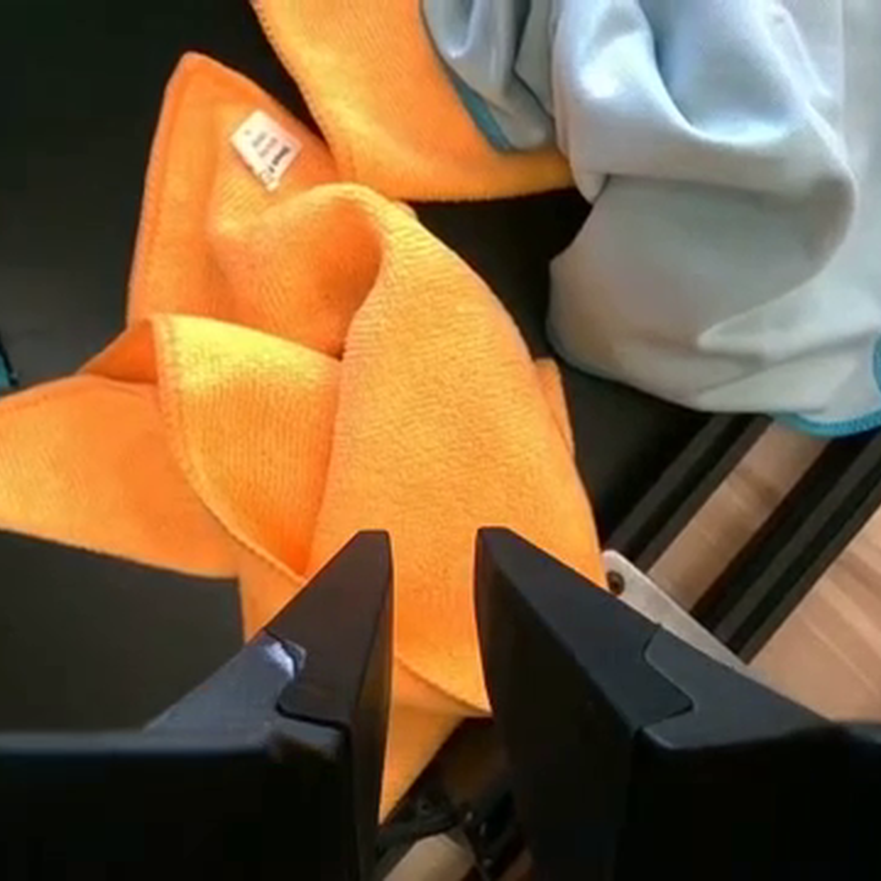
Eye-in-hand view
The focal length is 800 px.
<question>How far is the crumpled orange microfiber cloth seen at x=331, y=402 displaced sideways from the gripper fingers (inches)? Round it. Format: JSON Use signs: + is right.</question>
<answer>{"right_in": -1}</answer>
